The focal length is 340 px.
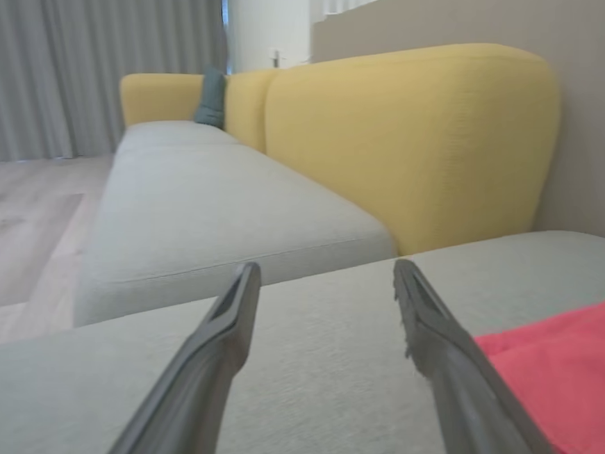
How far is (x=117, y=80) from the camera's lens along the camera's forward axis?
317.3cm

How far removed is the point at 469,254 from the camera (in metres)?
0.474

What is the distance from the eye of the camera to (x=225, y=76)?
2.203 meters

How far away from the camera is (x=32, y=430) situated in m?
0.222

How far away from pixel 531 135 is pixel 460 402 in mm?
720

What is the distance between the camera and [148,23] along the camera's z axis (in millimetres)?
3127

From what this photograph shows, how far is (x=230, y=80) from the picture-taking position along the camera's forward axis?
211.2 centimetres

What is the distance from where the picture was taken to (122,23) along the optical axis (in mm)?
3059

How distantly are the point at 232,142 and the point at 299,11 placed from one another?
2.616ft

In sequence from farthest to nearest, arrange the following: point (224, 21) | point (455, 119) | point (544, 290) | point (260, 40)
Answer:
1. point (224, 21)
2. point (260, 40)
3. point (455, 119)
4. point (544, 290)

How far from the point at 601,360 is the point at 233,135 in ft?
6.806

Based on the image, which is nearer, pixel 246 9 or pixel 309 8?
pixel 309 8

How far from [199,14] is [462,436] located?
390.4 cm

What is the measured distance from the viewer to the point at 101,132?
128.14 inches

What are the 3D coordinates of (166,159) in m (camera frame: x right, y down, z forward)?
(-0.438, -0.217, 1.132)

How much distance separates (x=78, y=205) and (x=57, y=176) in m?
0.865

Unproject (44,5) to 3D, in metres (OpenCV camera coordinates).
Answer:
(-2.086, -1.793, 2.821)

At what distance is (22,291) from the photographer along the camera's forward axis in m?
1.082

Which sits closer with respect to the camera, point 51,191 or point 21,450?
point 21,450

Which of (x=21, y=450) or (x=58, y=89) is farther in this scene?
(x=58, y=89)

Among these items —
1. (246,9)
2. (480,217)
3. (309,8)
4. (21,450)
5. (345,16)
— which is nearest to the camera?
(21,450)

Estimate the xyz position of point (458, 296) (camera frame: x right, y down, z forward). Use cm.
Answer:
(17.0, 7.5, 35.5)

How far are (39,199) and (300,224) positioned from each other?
1.998m
